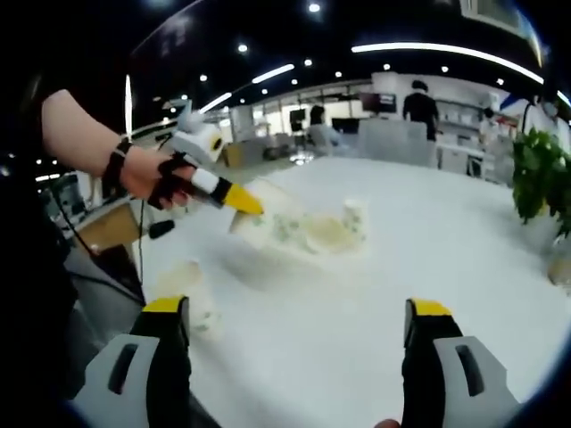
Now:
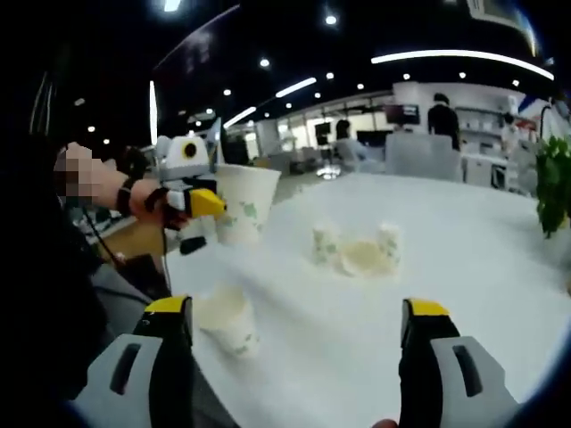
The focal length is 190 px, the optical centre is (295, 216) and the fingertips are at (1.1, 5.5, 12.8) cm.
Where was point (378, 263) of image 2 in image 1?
[343, 239]
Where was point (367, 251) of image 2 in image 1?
[332, 227]
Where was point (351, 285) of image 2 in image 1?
[315, 262]
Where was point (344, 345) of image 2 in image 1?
[308, 324]
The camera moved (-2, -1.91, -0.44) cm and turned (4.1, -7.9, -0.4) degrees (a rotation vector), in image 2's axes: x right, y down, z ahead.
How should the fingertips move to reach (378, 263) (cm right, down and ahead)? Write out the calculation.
Match in image 1: (343, 239)
Lens distortion: small
Corrected for the turn = (343, 239) rotated by (-4.1, 7.9, 0.4) degrees = (373, 255)
Disparity in y = 255 − 263 = -8 px, too small to triangulate
Depth ≈ 31.2 cm
Right of the camera ≈ 15.1 cm
Down from the camera ≈ 8.5 cm
From the fingertips = (right, down, depth) − fingertips = (15.1, 8.5, 31.2) − (1.1, 5.5, 12.8) = (14.0, 3.0, 18.4) cm
Between the fingers? no
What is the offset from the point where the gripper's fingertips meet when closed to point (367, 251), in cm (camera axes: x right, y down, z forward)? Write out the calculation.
Match in image 1: (332, 227)
Lens distortion: small
Corrected for the turn = (332, 227) rotated by (-4.1, 7.9, 0.4) degrees = (360, 242)
Disparity in y = 242 − 251 = -9 px, too small to triangulate
Depth ≈ 30.7 cm
Right of the camera ≈ 12.4 cm
Down from the camera ≈ 5.9 cm
From the fingertips = (right, down, depth) − fingertips = (12.4, 5.9, 30.7) − (1.1, 5.5, 12.8) = (11.3, 0.4, 17.9) cm
Between the fingers? no
